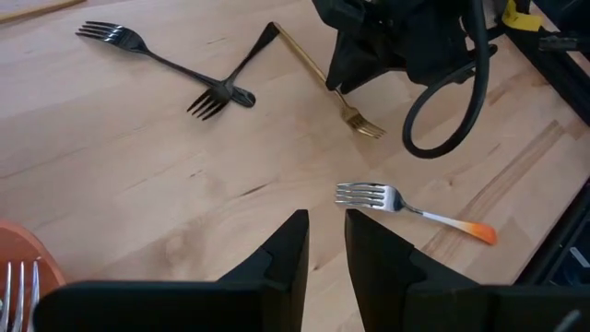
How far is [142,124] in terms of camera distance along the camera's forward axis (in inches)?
10.37

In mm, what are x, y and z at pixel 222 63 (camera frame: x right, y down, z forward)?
(-79, -112, 315)

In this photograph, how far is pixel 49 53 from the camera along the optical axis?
26.1 cm

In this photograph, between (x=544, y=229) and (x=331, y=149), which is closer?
(x=331, y=149)

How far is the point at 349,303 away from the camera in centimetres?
26.2

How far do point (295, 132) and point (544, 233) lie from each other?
34.0cm

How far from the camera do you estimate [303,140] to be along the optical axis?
0.31 meters

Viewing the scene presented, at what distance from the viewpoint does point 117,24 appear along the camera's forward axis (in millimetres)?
293

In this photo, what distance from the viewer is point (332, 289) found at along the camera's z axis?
26.2 centimetres

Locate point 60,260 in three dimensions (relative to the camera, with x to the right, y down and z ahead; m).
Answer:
(-0.168, 0.065, 0.210)

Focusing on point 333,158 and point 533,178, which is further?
point 533,178

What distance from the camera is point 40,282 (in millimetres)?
194

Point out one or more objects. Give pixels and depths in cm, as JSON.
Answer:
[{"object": "orange tray", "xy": [27, 258], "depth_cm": 19.0}, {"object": "orange handle", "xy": [478, 231], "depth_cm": 32.5}]

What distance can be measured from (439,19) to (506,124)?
0.28 metres

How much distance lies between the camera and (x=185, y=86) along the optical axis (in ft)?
0.95

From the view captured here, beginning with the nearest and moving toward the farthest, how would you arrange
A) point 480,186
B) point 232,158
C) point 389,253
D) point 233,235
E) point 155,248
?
point 389,253, point 155,248, point 233,235, point 232,158, point 480,186

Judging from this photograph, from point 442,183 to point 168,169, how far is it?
29.5 centimetres

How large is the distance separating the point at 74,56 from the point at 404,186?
13.67 inches
